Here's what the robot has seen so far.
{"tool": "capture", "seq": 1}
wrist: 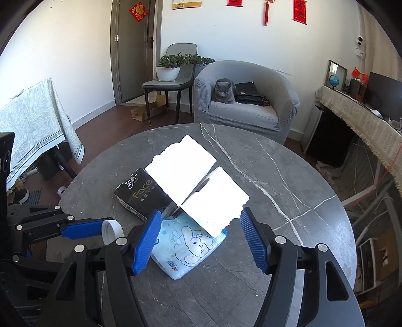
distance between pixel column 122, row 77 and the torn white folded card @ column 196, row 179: 2531mm
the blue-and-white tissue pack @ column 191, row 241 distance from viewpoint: 141mm
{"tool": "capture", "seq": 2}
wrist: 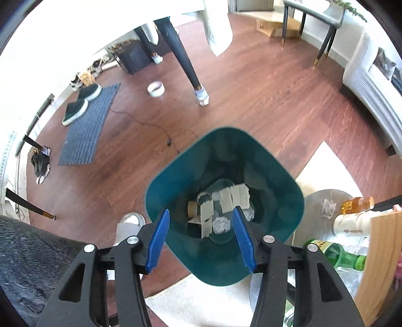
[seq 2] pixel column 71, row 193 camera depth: 605mm
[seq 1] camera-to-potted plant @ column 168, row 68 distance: 1118mm
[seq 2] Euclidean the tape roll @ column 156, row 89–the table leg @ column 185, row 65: 298mm
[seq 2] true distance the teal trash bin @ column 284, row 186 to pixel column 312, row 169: 369mm
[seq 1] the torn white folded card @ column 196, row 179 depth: 166mm
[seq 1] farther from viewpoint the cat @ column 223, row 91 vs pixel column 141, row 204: the cat @ column 223, row 91
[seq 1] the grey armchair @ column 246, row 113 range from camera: 929mm
